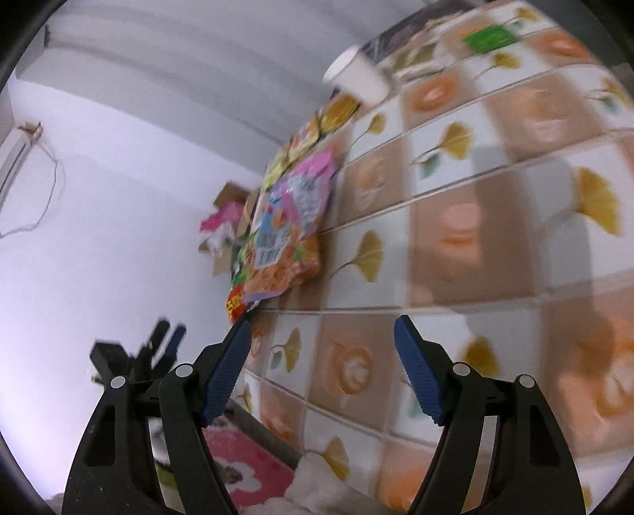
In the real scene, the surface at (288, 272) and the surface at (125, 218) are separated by 1.525m, point to point.
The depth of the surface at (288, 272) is 0.271m.
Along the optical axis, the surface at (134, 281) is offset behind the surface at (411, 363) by 1.082m.
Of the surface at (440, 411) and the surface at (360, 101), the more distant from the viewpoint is the surface at (360, 101).
